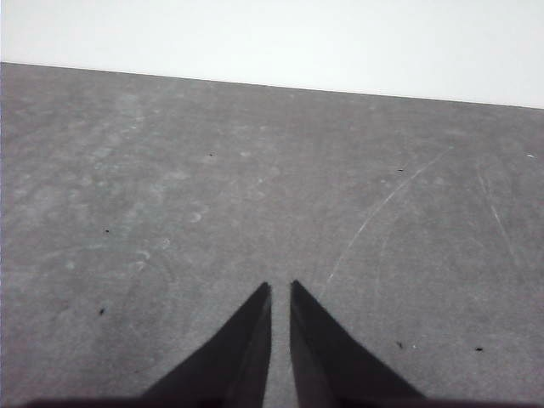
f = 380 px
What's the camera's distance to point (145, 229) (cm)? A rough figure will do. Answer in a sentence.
From the viewpoint of this photo, point (145, 229) is 33 cm away.
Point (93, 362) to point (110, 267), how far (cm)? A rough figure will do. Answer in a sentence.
Measured point to point, point (93, 362) and point (110, 267) are 8 cm apart.
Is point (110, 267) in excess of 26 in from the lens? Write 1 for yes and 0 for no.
0
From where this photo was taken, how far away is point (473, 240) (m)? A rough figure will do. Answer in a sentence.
The estimated depth of point (473, 240) from the camera is 0.35 m.
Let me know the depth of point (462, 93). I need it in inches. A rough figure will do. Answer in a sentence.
Seen from the camera, point (462, 93) lies at a depth of 27 in.
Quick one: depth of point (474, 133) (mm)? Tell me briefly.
Measured from the camera, point (474, 133) is 577 mm away.
